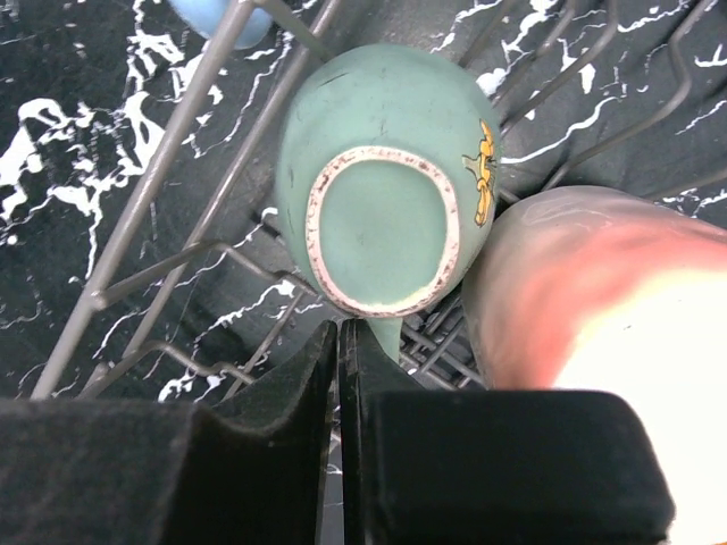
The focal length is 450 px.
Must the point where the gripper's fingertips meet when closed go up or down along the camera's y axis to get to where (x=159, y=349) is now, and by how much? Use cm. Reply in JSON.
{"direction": "down", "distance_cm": 2.1}

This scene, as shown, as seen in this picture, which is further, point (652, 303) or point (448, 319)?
point (448, 319)

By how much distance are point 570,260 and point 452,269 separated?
1.18 inches

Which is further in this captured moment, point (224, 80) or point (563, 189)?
point (224, 80)

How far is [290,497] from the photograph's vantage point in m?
0.068

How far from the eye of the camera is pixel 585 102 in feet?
0.572

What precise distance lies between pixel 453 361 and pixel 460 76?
125 mm

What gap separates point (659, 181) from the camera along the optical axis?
0.591 ft

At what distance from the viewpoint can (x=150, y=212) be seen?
0.209 metres

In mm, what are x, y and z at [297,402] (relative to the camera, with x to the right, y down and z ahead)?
(-12, 22, 77)

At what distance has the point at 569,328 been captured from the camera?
0.100 meters

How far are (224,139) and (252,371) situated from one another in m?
0.115

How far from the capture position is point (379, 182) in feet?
0.371

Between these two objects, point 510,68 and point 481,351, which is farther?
point 510,68

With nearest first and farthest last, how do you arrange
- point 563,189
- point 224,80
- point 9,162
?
point 563,189 → point 224,80 → point 9,162

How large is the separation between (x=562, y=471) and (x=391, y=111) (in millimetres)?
102

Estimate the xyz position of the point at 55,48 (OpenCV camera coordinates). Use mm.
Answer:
(-133, -99, 191)

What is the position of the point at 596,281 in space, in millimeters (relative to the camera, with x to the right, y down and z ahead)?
(54, 1, 103)

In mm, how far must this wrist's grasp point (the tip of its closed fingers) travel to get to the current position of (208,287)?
98

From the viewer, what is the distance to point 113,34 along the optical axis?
186 mm

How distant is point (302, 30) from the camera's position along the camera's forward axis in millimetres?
119

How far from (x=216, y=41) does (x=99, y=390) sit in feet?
0.457

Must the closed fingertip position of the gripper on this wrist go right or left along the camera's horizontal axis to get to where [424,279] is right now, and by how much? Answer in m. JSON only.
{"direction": "right", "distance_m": 0.025}

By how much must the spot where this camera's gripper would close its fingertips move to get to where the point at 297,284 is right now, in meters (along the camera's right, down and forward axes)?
(-0.024, -0.013, 0.063)

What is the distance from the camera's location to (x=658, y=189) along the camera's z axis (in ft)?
0.594

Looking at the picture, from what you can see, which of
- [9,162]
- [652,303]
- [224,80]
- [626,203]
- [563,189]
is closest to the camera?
[652,303]

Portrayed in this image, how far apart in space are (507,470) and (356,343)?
8.7cm
